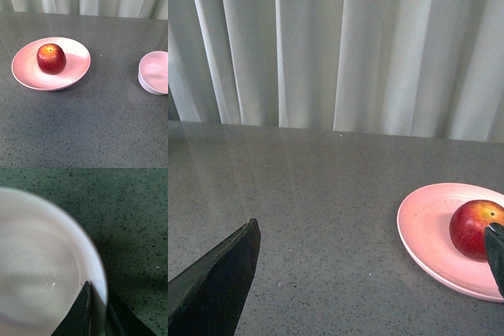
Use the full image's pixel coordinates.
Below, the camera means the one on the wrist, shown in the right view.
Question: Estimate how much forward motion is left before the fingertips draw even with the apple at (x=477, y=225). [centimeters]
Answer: 19.6 centimeters

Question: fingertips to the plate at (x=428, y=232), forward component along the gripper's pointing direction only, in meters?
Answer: 0.247 meters

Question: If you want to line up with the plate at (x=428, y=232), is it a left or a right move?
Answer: Right

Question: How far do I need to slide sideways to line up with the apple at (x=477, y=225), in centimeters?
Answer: Right by 16.3 centimeters

